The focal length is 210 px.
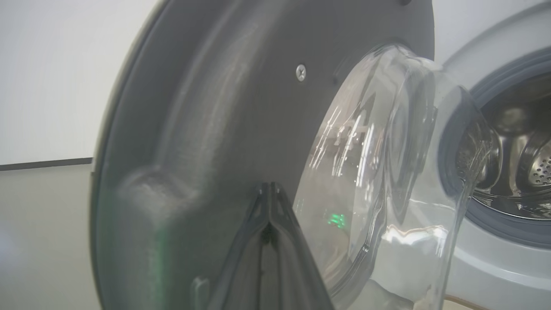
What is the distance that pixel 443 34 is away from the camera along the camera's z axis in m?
0.343

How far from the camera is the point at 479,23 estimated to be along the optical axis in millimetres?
310

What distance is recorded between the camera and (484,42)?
313 mm

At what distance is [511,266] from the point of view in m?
0.388

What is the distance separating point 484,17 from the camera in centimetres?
30.3

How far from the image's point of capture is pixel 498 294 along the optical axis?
16.31 inches

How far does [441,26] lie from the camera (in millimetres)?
340

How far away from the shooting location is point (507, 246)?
0.387m
